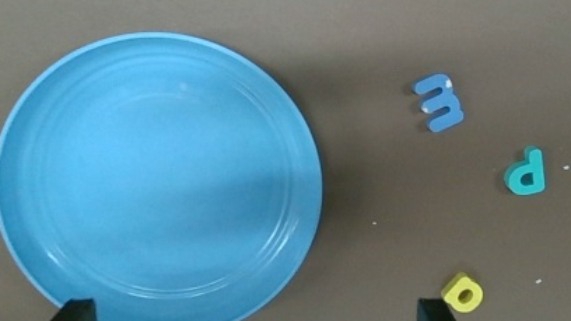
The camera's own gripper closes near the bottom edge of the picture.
[request] hmm, the blue plate at pixel <158, 175>... left of my hand or right? Answer in a sentence.
[reply] The lateral correction needed for the blue plate at pixel <158, 175> is to the left.
[request] What advance is still needed to bring the fingertips level with the blue plate at pixel <158, 175>? Answer in a sentence.
[reply] In the pointing direction, the distance still to close between the jaws and the blue plate at pixel <158, 175> is 0.183 m.
